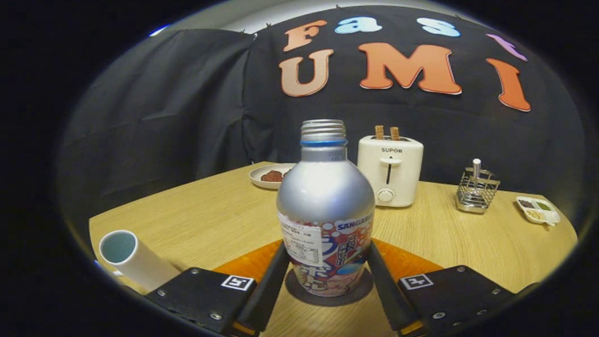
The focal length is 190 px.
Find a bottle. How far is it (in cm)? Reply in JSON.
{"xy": [326, 203], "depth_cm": 9.8}
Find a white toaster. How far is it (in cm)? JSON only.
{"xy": [390, 158], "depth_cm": 34.1}
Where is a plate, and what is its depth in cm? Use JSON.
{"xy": [281, 167], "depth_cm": 62.4}
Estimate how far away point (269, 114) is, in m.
0.855
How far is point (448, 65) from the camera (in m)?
0.420
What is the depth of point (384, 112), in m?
0.624
